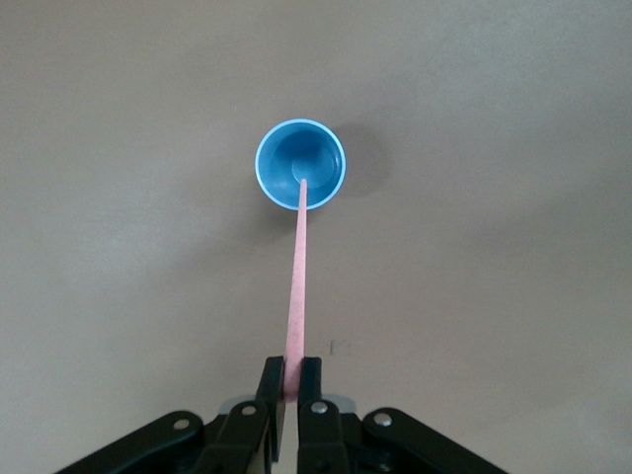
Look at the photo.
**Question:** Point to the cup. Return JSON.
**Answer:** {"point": [318, 159]}

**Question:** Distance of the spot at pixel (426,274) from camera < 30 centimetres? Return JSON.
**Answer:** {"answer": false}

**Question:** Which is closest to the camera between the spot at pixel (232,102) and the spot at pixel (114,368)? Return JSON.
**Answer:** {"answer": "spot at pixel (232,102)"}

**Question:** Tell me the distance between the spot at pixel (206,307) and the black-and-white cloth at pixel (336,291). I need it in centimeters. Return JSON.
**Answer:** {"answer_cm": null}

